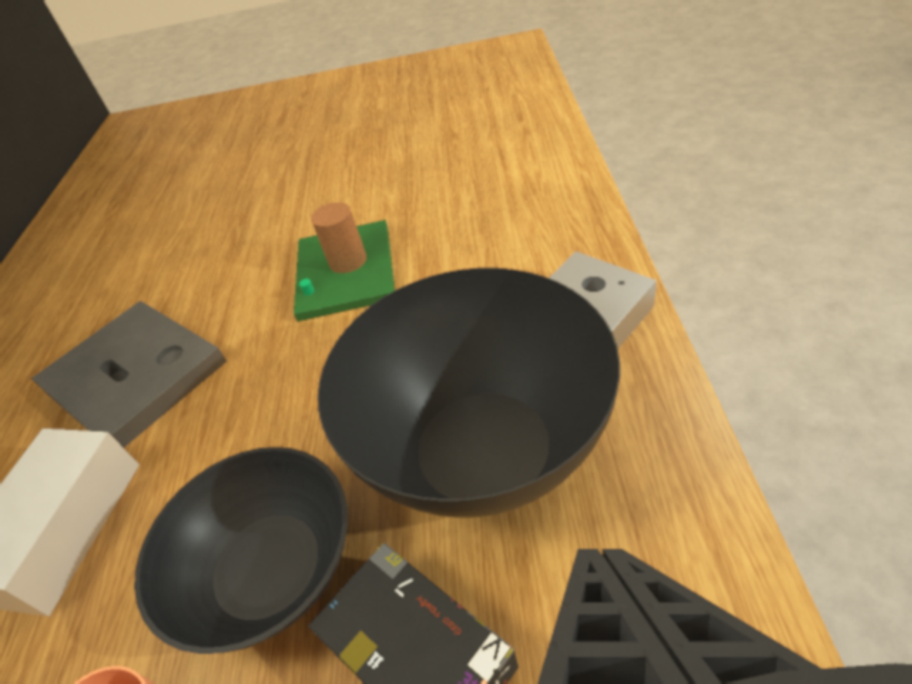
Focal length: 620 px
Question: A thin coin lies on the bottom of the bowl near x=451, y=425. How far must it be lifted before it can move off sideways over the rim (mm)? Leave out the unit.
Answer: 80

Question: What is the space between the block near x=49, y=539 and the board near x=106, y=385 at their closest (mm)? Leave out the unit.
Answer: 7

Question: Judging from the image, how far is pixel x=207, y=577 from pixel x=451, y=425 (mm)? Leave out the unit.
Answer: 177

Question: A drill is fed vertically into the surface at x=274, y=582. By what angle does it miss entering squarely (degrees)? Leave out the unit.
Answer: 0

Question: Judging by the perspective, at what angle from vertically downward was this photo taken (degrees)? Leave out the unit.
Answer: 45

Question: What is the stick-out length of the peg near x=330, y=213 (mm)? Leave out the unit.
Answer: 51

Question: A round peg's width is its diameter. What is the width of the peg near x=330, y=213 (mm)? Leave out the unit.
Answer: 35

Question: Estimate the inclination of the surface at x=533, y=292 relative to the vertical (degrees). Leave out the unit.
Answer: 14

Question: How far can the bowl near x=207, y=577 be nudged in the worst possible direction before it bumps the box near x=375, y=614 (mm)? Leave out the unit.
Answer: 5

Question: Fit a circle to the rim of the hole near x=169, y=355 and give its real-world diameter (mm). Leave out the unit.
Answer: 22

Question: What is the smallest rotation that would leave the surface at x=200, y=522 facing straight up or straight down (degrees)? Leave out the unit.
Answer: 53

